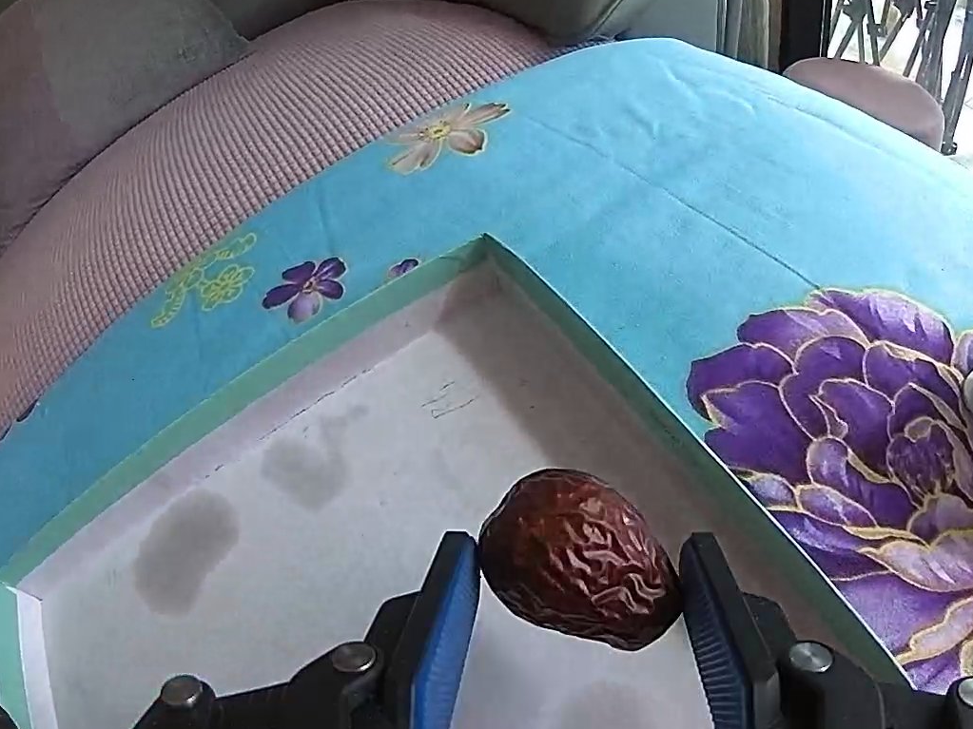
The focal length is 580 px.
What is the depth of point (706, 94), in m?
0.315
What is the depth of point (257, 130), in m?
0.388
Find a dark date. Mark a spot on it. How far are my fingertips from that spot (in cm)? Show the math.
Where the fingertips would meet: pixel (578, 560), depth ≈ 12.9 cm
Dark date: pixel (574, 558), depth ≈ 10.6 cm
Ahead = object depth - fingertip depth = 10.6 - 12.9 = -2.3 cm
Right of the fingertips ≈ -0.1 cm
Down from the fingertips ≈ -0.7 cm
Total distance = √(ahead² + right² + down²) = √((-2.3)² + (-0.1)² + (-0.7)²) = 2.4 cm
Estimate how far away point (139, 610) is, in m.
0.180
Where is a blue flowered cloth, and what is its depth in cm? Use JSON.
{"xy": [806, 278], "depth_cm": 22.1}
